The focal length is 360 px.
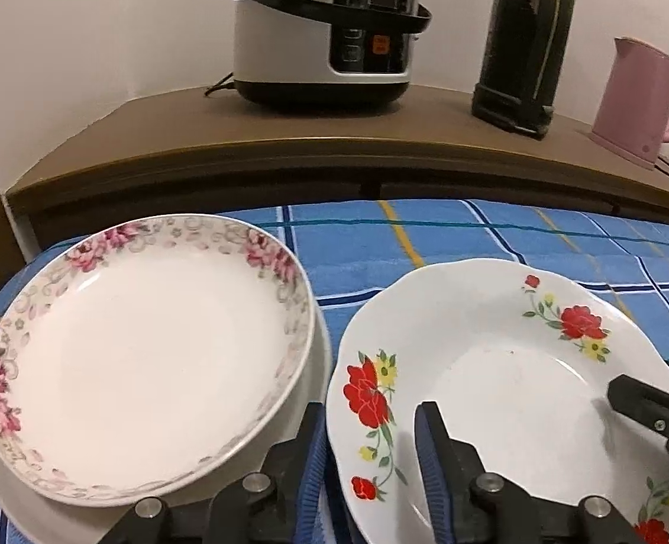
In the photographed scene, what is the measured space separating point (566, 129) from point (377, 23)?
45.7cm

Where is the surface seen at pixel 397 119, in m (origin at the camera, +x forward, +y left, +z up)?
(0.369, -0.065, 0.168)

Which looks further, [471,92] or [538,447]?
[471,92]

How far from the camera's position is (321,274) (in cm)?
21.8

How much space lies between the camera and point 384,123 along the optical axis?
1.141 ft

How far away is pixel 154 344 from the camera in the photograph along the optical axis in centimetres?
16.6

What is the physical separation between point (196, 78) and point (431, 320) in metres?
0.64

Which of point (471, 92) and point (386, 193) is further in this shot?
point (471, 92)

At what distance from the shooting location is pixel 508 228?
0.914ft

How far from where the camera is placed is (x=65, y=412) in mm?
132

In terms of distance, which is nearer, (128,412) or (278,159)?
(128,412)

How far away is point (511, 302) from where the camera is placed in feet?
0.57

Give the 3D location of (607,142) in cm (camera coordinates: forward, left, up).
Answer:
(48.2, -47.2, 25.2)

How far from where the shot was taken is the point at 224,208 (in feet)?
1.03

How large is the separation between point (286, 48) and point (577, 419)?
14.69 inches

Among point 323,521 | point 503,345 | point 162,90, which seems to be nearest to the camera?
point 323,521

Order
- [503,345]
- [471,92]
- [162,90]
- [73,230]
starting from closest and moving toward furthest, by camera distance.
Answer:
[503,345]
[73,230]
[162,90]
[471,92]

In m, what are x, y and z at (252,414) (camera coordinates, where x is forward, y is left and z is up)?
(0.129, 0.032, -0.054)

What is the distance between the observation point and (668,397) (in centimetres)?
9.7

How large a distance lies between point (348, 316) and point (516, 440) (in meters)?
0.10

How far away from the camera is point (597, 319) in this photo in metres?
0.16

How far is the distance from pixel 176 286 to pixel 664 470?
277 millimetres

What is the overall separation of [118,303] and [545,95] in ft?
1.60
